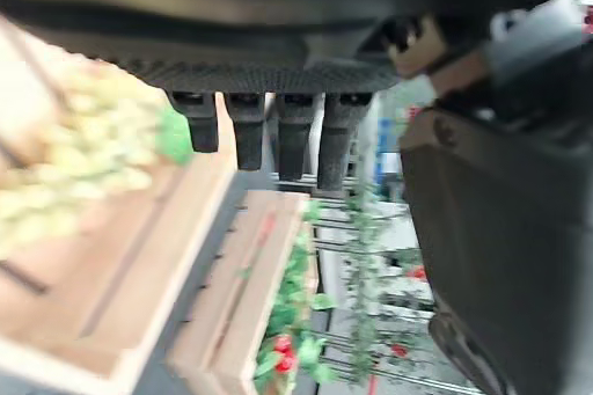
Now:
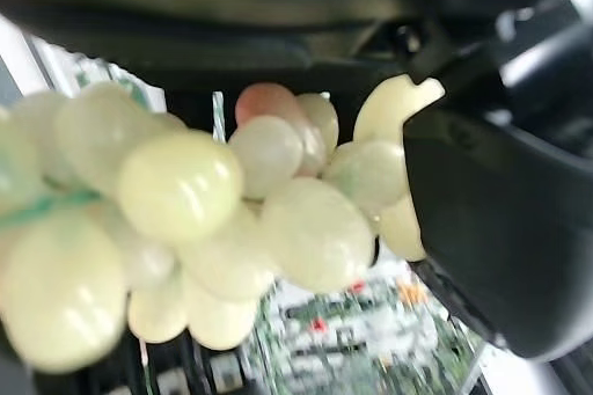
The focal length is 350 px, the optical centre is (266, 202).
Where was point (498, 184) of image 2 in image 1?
on the gripper
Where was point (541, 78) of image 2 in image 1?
on the gripper
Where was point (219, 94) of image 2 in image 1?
on the gripper
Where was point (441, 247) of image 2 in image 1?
on the gripper
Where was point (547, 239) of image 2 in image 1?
on the gripper
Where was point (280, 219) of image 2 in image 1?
out of view
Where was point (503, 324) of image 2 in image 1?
on the gripper
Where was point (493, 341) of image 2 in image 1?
on the gripper
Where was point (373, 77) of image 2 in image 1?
on the gripper
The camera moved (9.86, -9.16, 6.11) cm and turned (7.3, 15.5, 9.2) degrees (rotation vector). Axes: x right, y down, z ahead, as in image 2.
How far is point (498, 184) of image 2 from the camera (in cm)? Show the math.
In image 1: it moves with the camera, so can't triangulate
Depth: about 6.3 cm
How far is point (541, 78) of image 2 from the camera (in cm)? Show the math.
In image 1: it moves with the camera, so can't triangulate
Depth: about 5.2 cm
